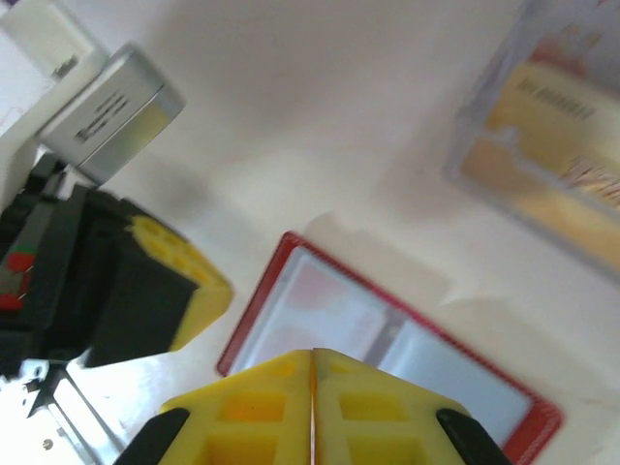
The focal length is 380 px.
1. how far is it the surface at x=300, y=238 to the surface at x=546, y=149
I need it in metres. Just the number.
0.127
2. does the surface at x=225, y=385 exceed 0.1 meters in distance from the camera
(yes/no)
no
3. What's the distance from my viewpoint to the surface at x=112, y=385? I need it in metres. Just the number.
0.292
